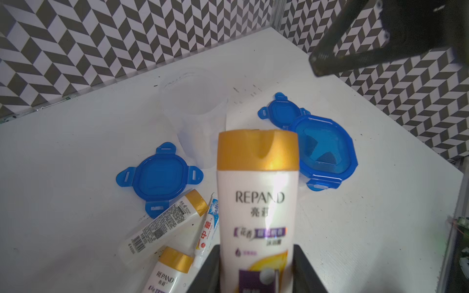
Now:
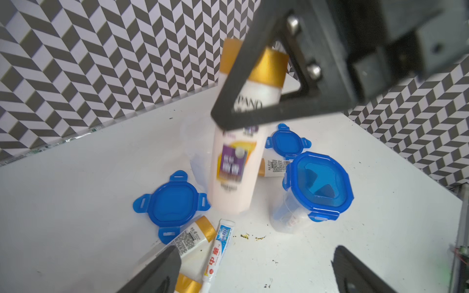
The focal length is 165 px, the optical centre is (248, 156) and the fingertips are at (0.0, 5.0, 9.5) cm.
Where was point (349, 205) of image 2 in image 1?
[352, 172]
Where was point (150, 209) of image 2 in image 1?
[136, 183]
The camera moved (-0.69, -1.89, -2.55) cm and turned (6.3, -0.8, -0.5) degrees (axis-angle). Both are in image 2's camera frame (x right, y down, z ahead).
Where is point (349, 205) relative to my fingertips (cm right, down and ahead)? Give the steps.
Same point in image 1: (352, 172)
Lens distortion: small, but non-square pixels can throw off triangulation
Depth by eye ≈ 19.7 cm
Right of the camera ≈ 11.9 cm
Down from the camera ≈ 5.4 cm
Offset = (right, down, depth) - fingertips = (11.9, 5.4, 19.7) - (0.0, 5.0, 9.5) = (11.9, 0.4, 10.2) cm
Between the fingers? no
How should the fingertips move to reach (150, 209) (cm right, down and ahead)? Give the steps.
Same point in image 1: (136, 183)
Lens distortion: small
Corrected for the turn = (136, 183) rotated by (-6.3, 0.8, 0.5) degrees = (136, 201)
Shift in x = 136 - 150 = -14 px
Pixels from centre = 136 - 248 = -112 px
Depth = (focal length · move right - pixels from centre · move ahead) / shift = (165 · (-0.69) - (-112) · (-2.55)) / (-14) = (-113.85 - 285.6) / (-14) = -399.45 / (-14) = 28.5 cm
Right of the camera ≈ -17.1 cm
Down from the camera ≈ 8.7 cm
Offset = (right, down, depth) - fingertips = (-17.1, 8.7, 28.5) - (0.0, 5.0, 9.5) = (-17.1, 3.7, 19.0) cm
Between the fingers? no
